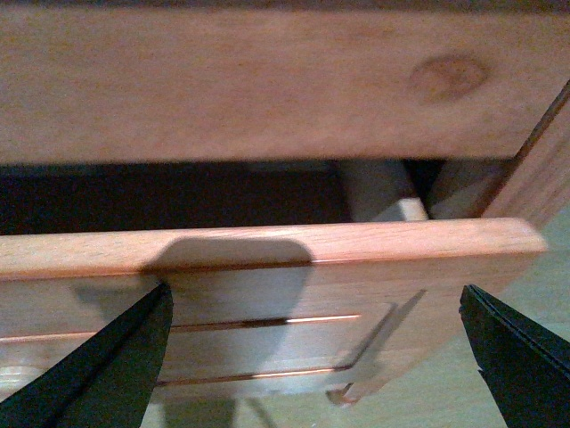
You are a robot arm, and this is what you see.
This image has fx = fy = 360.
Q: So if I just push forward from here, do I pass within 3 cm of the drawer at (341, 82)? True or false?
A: False
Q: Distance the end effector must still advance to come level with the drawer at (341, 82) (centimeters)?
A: 2.2 cm
